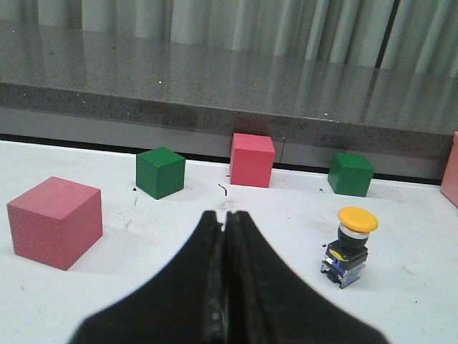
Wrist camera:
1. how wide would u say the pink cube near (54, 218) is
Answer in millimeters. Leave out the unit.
93
